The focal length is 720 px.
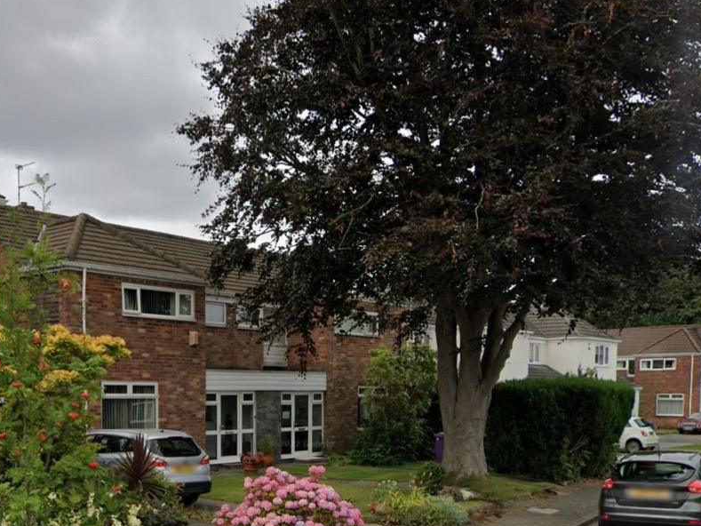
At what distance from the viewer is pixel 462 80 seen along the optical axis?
509 inches

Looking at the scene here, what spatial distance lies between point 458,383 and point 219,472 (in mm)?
7417

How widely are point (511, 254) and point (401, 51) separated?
4226 millimetres

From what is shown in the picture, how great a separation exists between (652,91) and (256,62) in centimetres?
760

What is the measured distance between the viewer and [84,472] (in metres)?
8.37

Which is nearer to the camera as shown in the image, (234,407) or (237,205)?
(237,205)

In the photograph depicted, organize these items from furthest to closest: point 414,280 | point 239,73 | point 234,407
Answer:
point 234,407, point 239,73, point 414,280

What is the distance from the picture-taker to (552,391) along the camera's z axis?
18735mm

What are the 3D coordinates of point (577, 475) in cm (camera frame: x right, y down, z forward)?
(582, 545, 1863)

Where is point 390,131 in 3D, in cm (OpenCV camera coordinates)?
(73, -242, 1312)

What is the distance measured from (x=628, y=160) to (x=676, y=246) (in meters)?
2.24

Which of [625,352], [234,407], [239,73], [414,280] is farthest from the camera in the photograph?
[625,352]

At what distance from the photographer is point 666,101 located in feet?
38.0

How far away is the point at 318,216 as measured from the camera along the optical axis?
13.5m

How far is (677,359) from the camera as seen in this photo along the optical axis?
170 feet

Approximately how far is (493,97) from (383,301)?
4431 millimetres

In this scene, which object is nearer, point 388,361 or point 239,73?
point 239,73

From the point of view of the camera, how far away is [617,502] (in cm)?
1148

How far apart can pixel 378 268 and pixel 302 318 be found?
363 centimetres

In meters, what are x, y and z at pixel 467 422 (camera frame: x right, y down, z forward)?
(2.52, 3.44, 15.57)

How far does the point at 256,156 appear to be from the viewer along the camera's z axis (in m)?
14.3

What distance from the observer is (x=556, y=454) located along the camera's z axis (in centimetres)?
1850

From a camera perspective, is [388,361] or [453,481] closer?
[453,481]
